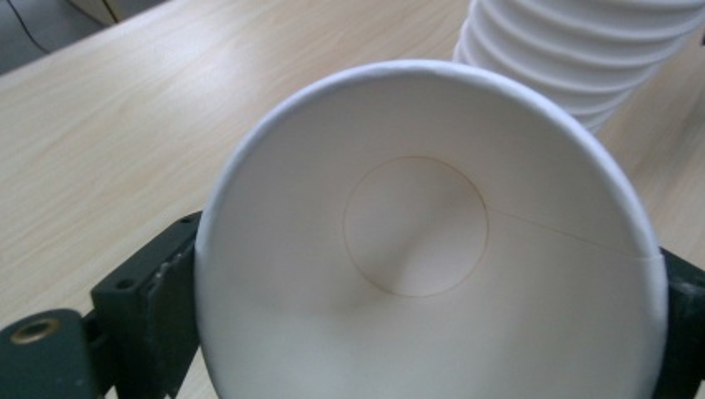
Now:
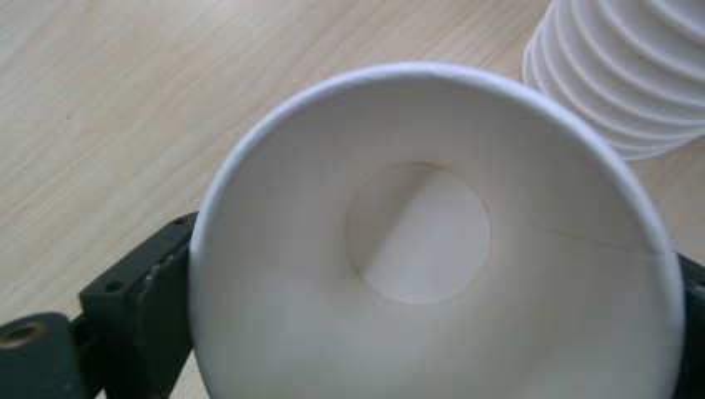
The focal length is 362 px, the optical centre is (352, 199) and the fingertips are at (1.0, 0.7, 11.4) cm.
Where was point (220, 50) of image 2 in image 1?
[217, 140]
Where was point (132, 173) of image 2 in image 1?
[138, 223]
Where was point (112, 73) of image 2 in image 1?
[132, 154]
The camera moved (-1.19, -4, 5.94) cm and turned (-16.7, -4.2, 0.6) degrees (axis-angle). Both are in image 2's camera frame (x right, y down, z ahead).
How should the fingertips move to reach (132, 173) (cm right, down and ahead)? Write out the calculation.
In image 1: (138, 223)
Lens distortion: small
Without the rotation = (138, 223) rotated by (16.7, 4.2, -0.6) degrees = (168, 119)
Shift in y = 119 - 173 = -54 px
Pixels from centre = 119 - 199 = -80 px
Depth = (focal length * move down - pixels from centre * move ahead) / shift = (362 * (-4) - (-80) * 5.94) / (-54) = (-1448 - (-475.2)) / (-54) = -972.8 / (-54) = 18.0 cm
Right of the camera = (x - centre x) * depth / focal length = (132 - 352) * 18.0 / 362 = -10.9 cm
Down from the camera = (y - centre y) * depth / focal length = (173 - 199) * 18.0 / 362 = -1.3 cm
Offset = (right, down, depth) - fingertips = (-10.9, -1.3, 18.0) - (1.0, 0.7, 11.4) = (-11.9, -2.0, 6.6) cm
Between the fingers? no
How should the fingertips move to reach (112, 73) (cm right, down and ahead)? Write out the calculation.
In image 1: (132, 154)
Lens distortion: small
Without the rotation = (132, 154) rotated by (16.7, 4.2, -0.6) degrees = (150, 46)
Shift in x = 150 - 112 = 38 px
Pixels from centre = 150 - 352 = -202 px
Depth = (focal length * move right - pixels from centre * move ahead) / shift = (362 * (-1.19) - (-202) * 5.94) / 38 = (-430.78 - (-1199.88)) / 38 = 769.1 / 38 = 20.2 cm
Right of the camera: about -13.6 cm
Down from the camera: about -7.1 cm
Offset = (right, down, depth) - fingertips = (-13.6, -7.1, 20.2) - (1.0, 0.7, 11.4) = (-14.6, -7.8, 8.8) cm
Between the fingers? no
